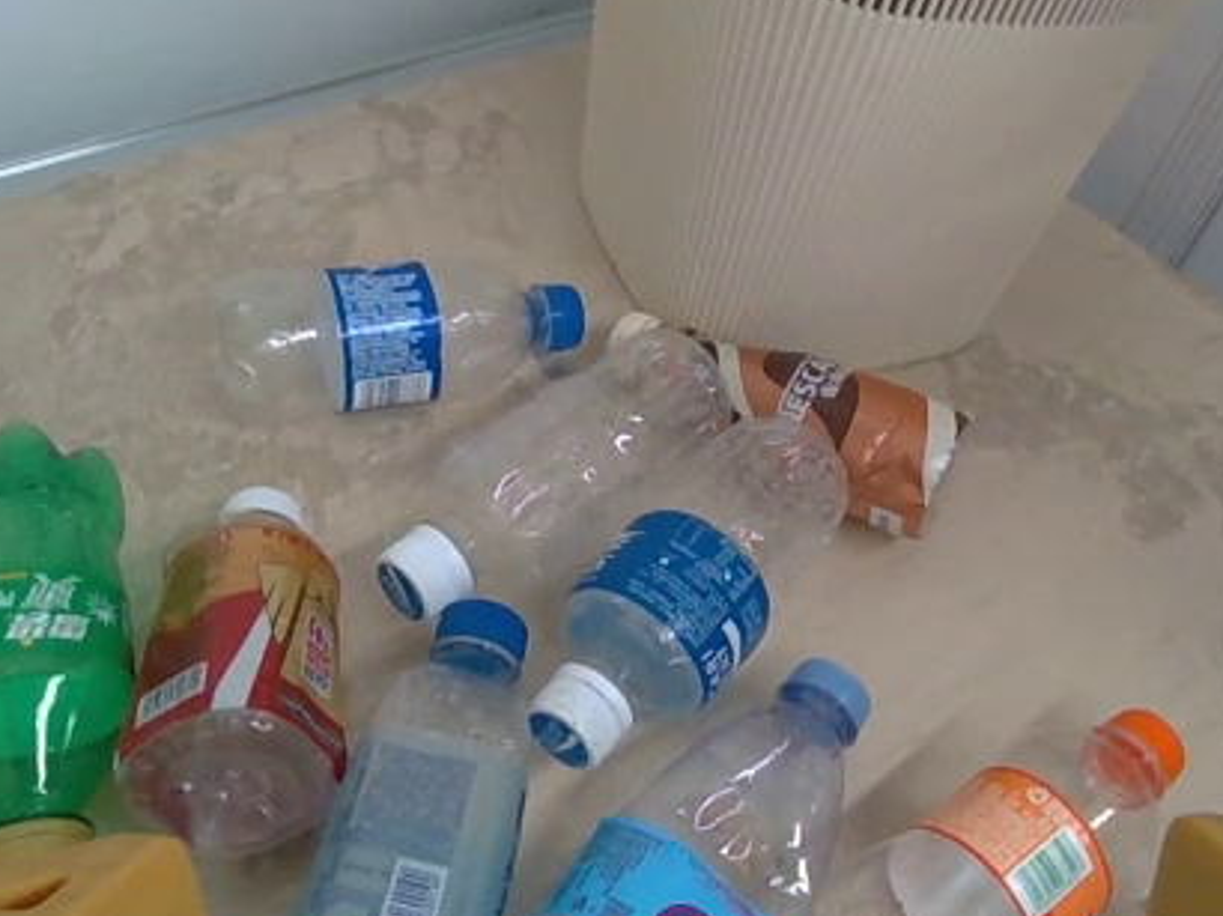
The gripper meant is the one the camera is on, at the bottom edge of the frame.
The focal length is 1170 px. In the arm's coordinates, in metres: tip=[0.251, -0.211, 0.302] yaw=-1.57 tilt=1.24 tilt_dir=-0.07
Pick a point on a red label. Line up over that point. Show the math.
Red label: pixel (246, 616)
Going straight down, the gripper lands: below the image
Gap right in the image ~ -0.087 m
Gap up in the image ~ 0.172 m
Image right, in the arm's axes = (cos(yaw), sin(yaw)) = (cos(-1.57), sin(-1.57)) = (0.001, -1.000)
Image up, in the arm's axes = (-sin(yaw), cos(yaw)) = (1.000, 0.001)
Move = gap right * image right + gap up * image up = -0.087 * (0.001, -1.000) + 0.172 * (1.000, 0.001) = (0.172, 0.087) m
New position = tip + move = (0.251, -0.211) + (0.172, 0.087) = (0.423, -0.124) m
Distance to move = sqrt(0.172**2 + 0.087**2) = 0.193 m
Lined up before the move (within 0.02 m)? 0.193 >= 0.02, so no
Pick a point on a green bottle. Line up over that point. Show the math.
Green bottle: pixel (22, 699)
Going straight down, the gripper lands: below the image
Gap right in the image ~ -0.143 m
Gap up in the image ~ 0.142 m
Image right, in the arm's axes = (cos(yaw), sin(yaw)) = (cos(-1.57), sin(-1.57)) = (0.001, -1.000)
Image up, in the arm's axes = (-sin(yaw), cos(yaw)) = (1.000, 0.001)
Move = gap right * image right + gap up * image up = -0.143 * (0.001, -1.000) + 0.142 * (1.000, 0.001) = (0.142, 0.143) m
New position = tip + move = (0.251, -0.211) + (0.142, 0.143) = (0.393, -0.068) m
Distance to move = sqrt(0.142**2 + 0.143**2) = 0.202 m
Lined up before the move (within 0.02 m)? 0.202 >= 0.02, so no
